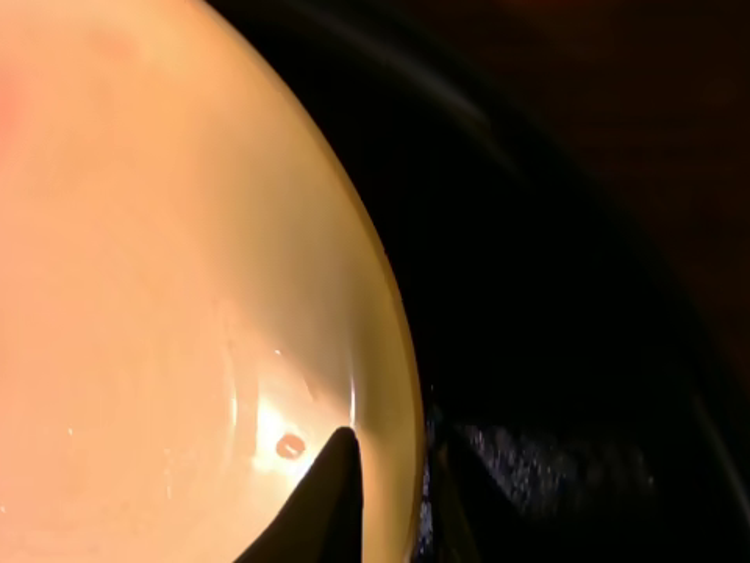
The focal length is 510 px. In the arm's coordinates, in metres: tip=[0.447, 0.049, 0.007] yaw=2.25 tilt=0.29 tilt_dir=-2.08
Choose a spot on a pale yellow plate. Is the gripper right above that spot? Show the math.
Pale yellow plate: at (147, 326)
Where the gripper would land: (382, 455)
Gap right in the picture ≈ -0.052 m
Gap up in the picture ≈ 0.021 m
Picture right, in the arm's axes = (cos(yaw), sin(yaw)) = (cos(2.25), sin(2.25)) = (-0.628, 0.778)
Picture up, in the arm's axes = (-sin(yaw), cos(yaw)) = (-0.778, -0.628)
Move = gap right · picture right + gap up · picture up = -0.052 · (-0.628, 0.778) + 0.021 · (-0.778, -0.628) = (0.016, -0.054) m
Target = tip + move = (0.447, 0.049) + (0.016, -0.054) = (0.463, -0.005) m
Length of the move = √(0.016² + (-0.054)²) = 0.056 m
Lined up (within 0.02 m)? 0.056 ≥ 0.02, so no
